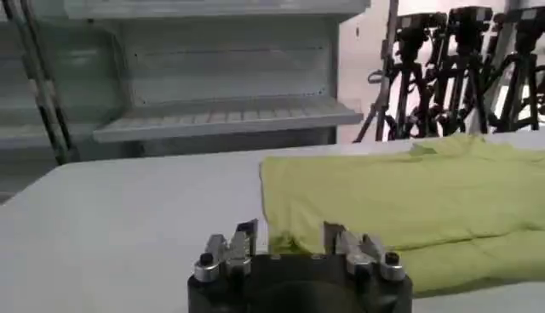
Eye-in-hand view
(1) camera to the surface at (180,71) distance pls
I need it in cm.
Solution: About 119 cm.
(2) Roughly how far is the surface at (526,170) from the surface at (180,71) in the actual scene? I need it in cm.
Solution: About 116 cm apart.
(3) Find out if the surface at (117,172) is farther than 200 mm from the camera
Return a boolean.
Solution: True
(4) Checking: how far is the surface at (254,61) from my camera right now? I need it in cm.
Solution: 122 cm from the camera.
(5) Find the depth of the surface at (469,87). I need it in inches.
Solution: Its depth is about 51 in.
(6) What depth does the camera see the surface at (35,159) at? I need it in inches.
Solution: 48 in or so.
